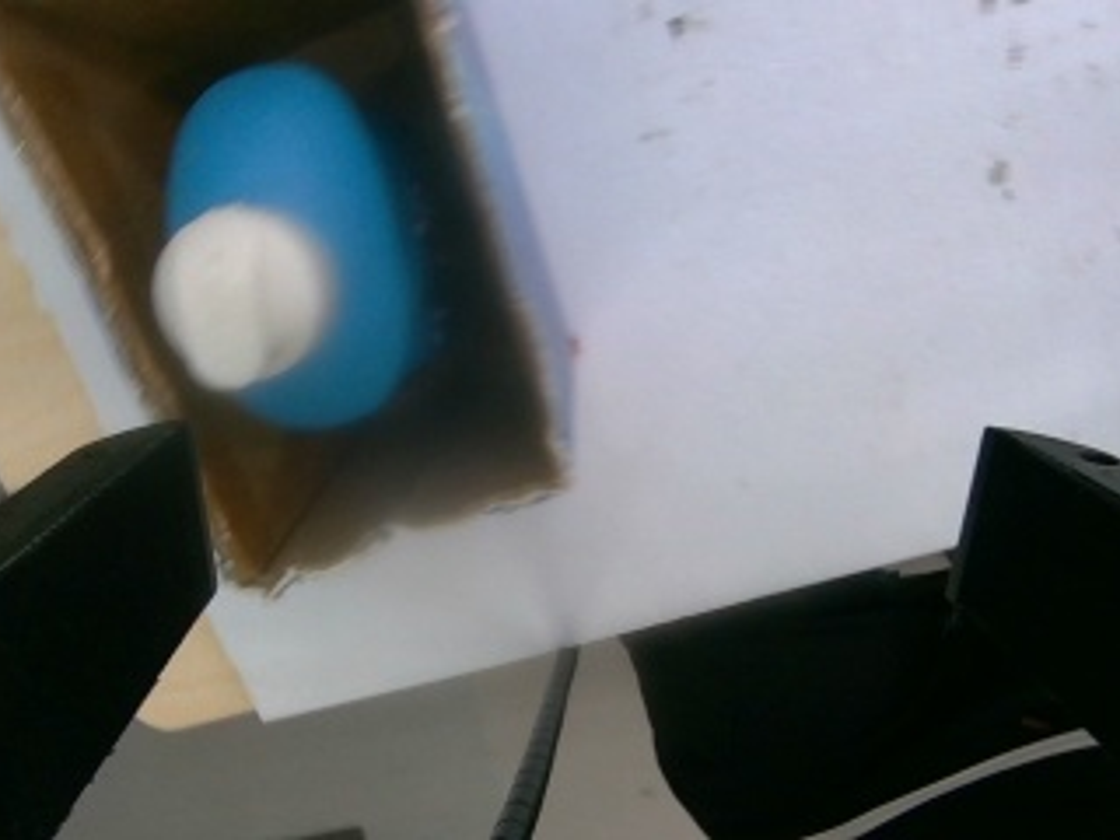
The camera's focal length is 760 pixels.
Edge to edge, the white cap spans 0.032 m.
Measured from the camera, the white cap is 0.135 m away.
